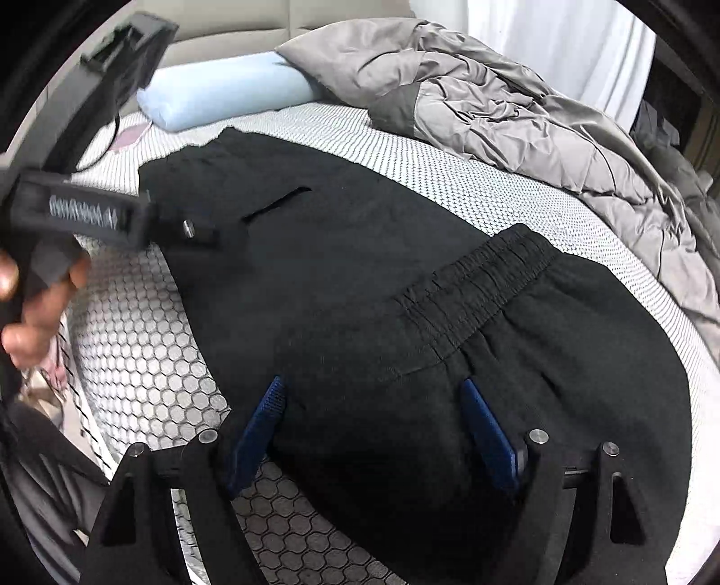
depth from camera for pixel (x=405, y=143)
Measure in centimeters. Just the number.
46.5
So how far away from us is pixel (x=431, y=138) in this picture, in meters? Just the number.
0.445
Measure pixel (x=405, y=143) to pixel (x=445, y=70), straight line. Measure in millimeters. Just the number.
256
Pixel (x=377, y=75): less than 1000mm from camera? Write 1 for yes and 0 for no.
1
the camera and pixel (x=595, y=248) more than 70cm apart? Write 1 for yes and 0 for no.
0
